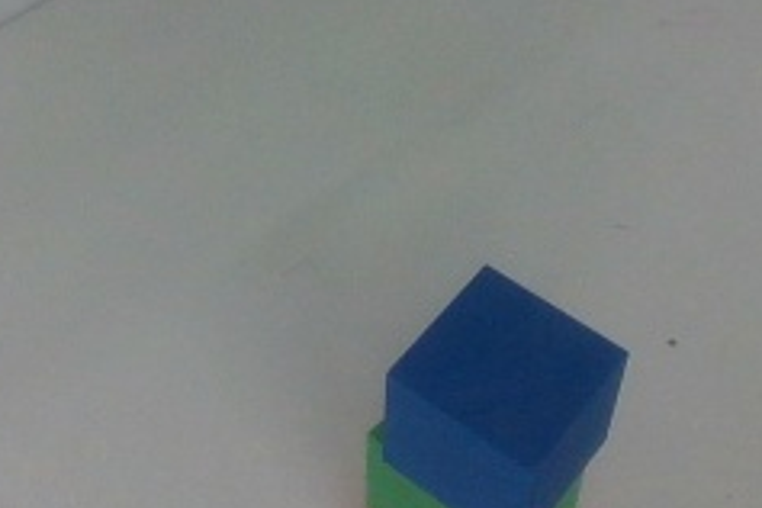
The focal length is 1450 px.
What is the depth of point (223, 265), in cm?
63.5
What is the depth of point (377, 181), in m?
0.663
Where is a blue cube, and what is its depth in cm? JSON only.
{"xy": [499, 387], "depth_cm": 39.6}
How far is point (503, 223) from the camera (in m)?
0.643
